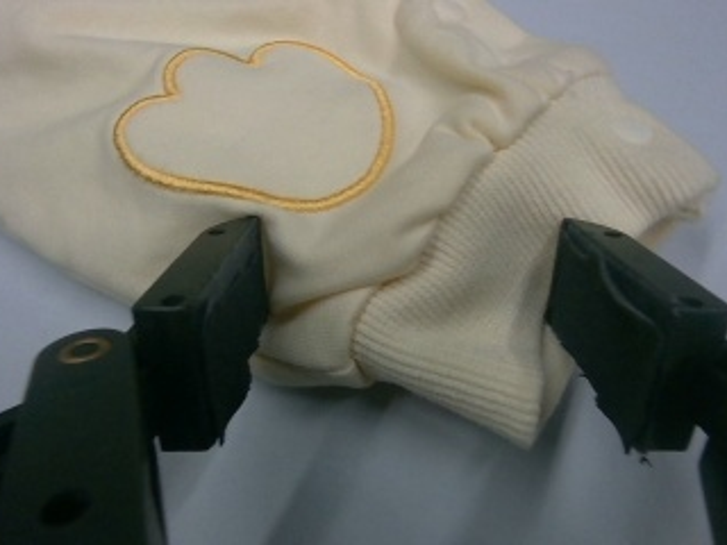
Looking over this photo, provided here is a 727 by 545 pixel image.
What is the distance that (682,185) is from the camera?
0.090m

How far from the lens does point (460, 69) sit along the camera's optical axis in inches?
4.16

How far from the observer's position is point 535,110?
0.321 ft

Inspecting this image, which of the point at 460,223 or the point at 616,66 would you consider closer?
the point at 460,223

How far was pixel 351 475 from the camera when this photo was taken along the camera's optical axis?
0.096 meters

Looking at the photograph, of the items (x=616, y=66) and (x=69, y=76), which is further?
(x=616, y=66)

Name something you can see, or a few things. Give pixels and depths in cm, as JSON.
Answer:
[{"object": "ribbed cuff", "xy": [485, 307], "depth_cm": 8.8}]

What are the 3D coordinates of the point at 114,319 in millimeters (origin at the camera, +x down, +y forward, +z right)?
(10, 106, -53)

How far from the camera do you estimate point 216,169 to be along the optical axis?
10.0 cm

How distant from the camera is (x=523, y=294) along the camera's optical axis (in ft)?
0.293

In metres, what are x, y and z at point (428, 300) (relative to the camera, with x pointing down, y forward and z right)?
(0.005, 0.087, 0.012)

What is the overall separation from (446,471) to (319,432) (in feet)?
0.086

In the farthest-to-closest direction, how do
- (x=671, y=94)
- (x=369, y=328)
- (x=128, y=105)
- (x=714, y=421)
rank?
(x=671, y=94)
(x=128, y=105)
(x=369, y=328)
(x=714, y=421)

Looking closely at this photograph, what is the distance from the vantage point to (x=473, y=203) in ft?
0.302

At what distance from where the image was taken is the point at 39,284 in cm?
12.0

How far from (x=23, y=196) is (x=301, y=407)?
0.077 metres

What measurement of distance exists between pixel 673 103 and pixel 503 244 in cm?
8.6

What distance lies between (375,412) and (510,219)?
47 millimetres
